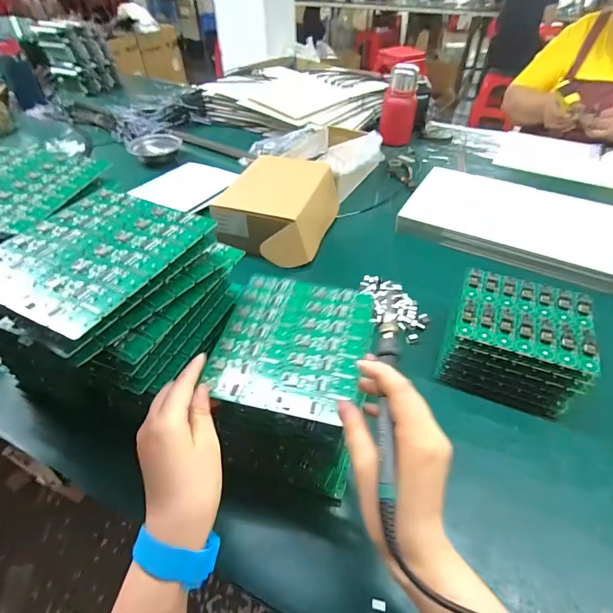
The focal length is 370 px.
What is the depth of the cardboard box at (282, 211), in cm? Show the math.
Edge pixels: (209, 211), (338, 211)
Real size: about 24.0 cm
Size in pixels = 338 - 209 = 129 px
Distance from the camera = focal length * real size / size in pixels = 370 * 24.0 / 129 = 68.8 cm
